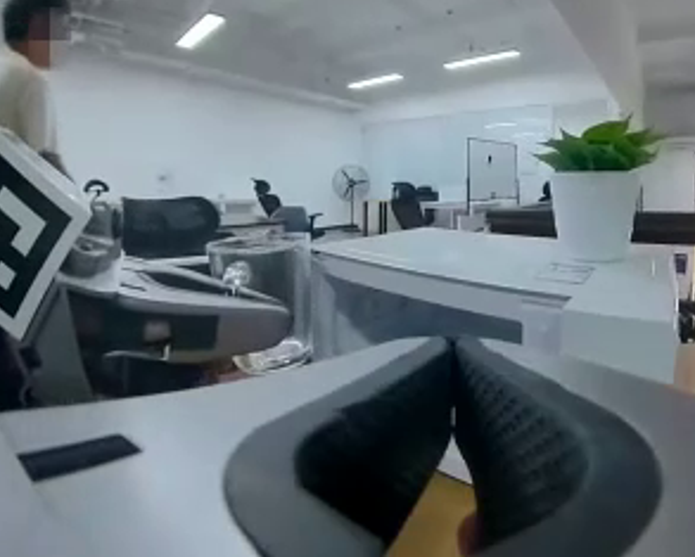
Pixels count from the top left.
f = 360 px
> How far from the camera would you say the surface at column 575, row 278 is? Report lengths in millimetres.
The camera is 304 millimetres from the surface at column 575, row 278.
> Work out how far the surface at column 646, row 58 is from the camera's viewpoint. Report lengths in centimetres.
It's 346.2 centimetres away.
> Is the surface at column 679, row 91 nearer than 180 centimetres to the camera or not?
No.
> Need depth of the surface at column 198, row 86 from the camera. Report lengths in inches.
Maybe 229.8 inches.
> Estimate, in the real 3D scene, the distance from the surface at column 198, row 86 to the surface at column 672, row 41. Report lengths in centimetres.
roughly 787.7 centimetres
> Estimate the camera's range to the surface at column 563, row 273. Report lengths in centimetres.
About 31.9 centimetres from the camera.
